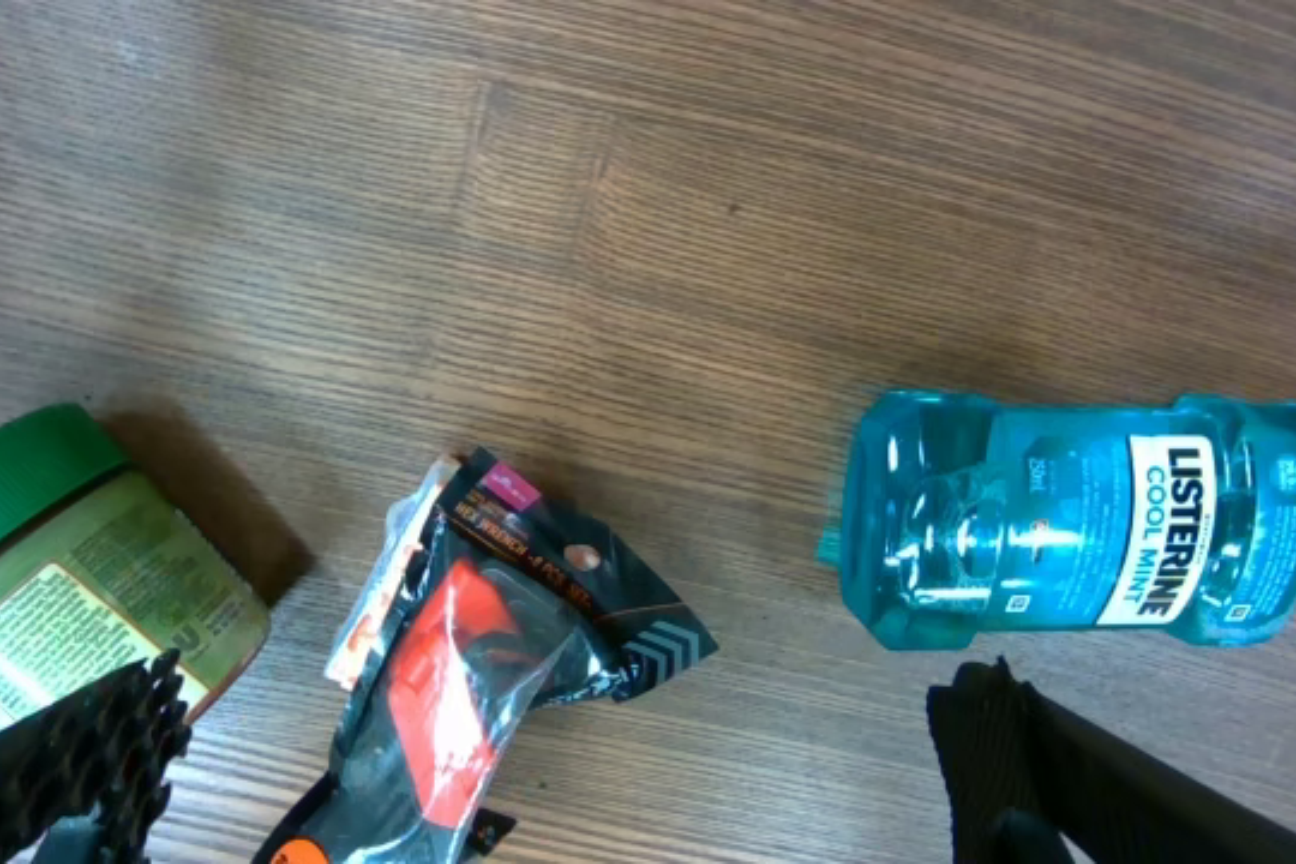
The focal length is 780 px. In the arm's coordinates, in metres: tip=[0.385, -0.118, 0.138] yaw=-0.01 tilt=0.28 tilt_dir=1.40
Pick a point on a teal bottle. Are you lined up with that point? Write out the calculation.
Teal bottle: pixel (1042, 517)
Spot straight below the gripper: (532, 495)
Error right in the image ≈ 0.140 m
Error up in the image ≈ -0.009 m
Image right, in the arm's axes = (cos(yaw), sin(yaw)) = (cos(-0.01), sin(-0.01)) = (1.000, -0.010)
Image up, in the arm's axes = (-sin(yaw), cos(yaw)) = (0.010, 1.000)
Move = error right × image right + error up × image up = 0.140 × (1.000, -0.010) + (-0.009) × (0.010, 1.000) = (0.140, -0.010) m
Goal = tip + move = (0.385, -0.118) + (0.140, -0.010) = (0.525, -0.128) m
Length of the move = √(0.140² + (-0.010)²) = 0.140 m
Lined up (within 0.02 m)? 0.140 ≥ 0.02, so no
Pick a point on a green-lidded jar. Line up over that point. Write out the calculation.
Green-lidded jar: pixel (30, 562)
Spot straight below the gripper: (532, 495)
Error right in the image ≈ -0.116 m
Error up in the image ≈ -0.013 m
Image right, in the arm's axes = (cos(yaw), sin(yaw)) = (cos(-0.01), sin(-0.01)) = (1.000, -0.010)
Image up, in the arm's axes = (-sin(yaw), cos(yaw)) = (0.010, 1.000)
Move = error right × image right + error up × image up = -0.116 × (1.000, -0.010) + (-0.013) × (0.010, 1.000) = (-0.116, -0.012) m
Goal = tip + move = (0.385, -0.118) + (-0.116, -0.012) = (0.269, -0.130) m
Length of the move = √((-0.116)² + (-0.012)²) = 0.117 m
Lined up before moving (within 0.02 m)? 0.117 ≥ 0.02, so no
